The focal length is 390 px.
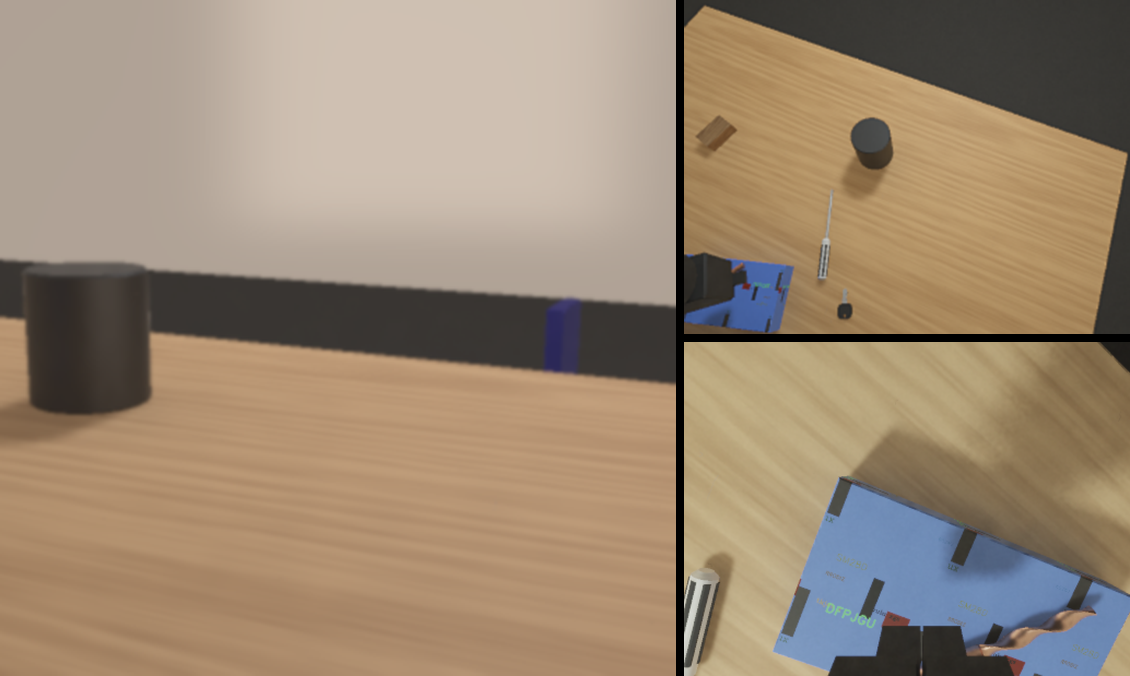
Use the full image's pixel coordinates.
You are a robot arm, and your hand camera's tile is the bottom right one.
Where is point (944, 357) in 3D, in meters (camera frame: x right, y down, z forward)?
(0.019, -0.076, 0.204)

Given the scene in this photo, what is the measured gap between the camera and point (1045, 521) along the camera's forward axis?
21.3 cm

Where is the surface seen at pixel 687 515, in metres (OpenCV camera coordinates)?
(-0.113, 0.004, 0.210)

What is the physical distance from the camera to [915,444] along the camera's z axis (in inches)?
8.19

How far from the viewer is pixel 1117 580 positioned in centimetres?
21.6

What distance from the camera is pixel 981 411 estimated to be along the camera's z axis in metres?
0.21

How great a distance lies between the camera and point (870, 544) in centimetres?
17.7

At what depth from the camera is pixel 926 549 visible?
0.18m

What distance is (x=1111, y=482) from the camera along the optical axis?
0.21m

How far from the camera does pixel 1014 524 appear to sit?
0.21 m

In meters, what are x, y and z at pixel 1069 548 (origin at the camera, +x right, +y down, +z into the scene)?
(0.091, 0.022, 0.214)

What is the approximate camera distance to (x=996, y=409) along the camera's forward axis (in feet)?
0.68
